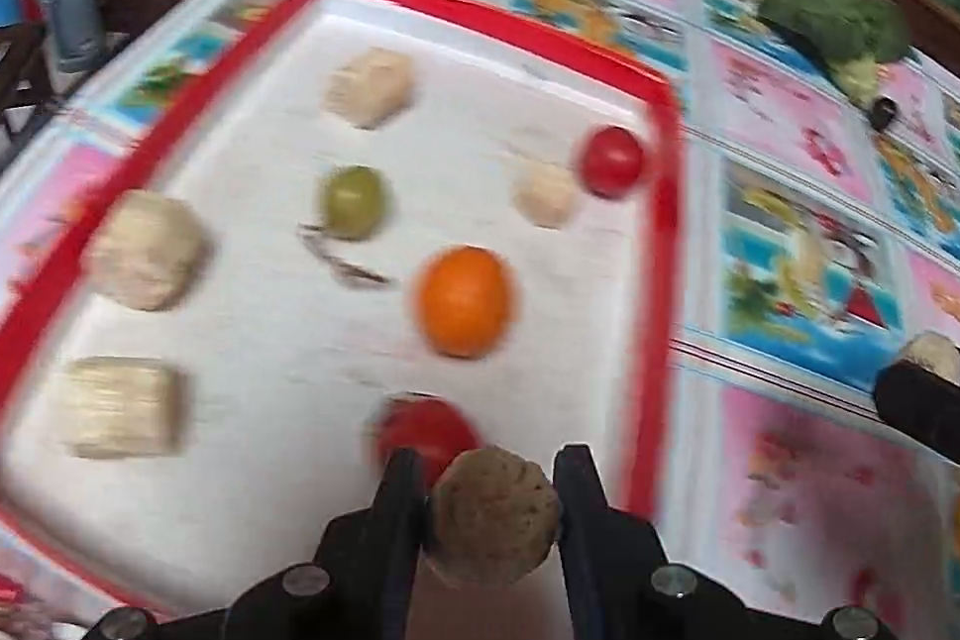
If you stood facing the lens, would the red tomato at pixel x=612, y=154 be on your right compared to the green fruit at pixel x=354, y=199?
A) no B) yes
A) no

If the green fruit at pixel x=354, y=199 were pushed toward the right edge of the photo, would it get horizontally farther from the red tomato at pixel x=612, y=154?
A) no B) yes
A) no

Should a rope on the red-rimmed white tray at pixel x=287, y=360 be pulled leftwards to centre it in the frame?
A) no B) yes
A) no

